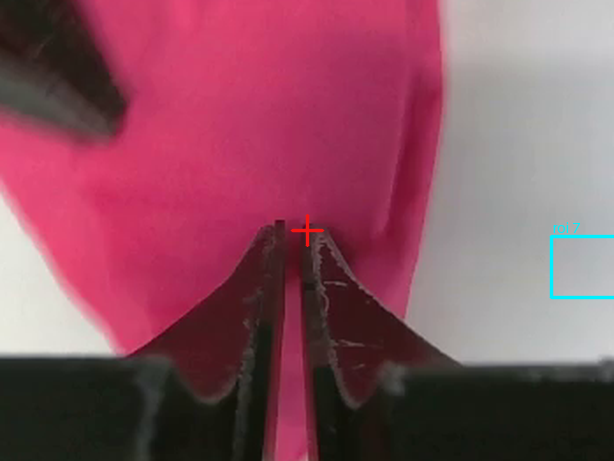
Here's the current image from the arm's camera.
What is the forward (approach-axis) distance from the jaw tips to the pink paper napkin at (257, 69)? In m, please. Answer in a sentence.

In the pointing direction, the distance still to close between the jaws and the pink paper napkin at (257, 69) is 0.030 meters.

